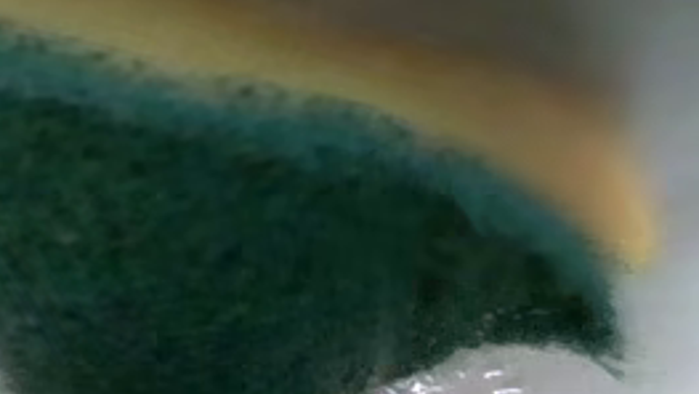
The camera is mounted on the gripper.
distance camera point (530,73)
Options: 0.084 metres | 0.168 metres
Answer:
0.084 metres
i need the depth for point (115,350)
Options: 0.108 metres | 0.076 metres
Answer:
0.076 metres
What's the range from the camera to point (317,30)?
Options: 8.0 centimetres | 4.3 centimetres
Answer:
8.0 centimetres
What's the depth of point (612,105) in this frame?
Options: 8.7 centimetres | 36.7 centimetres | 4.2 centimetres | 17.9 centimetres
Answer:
8.7 centimetres
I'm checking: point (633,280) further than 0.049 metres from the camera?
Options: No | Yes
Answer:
Yes
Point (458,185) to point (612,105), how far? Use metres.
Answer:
0.016 metres
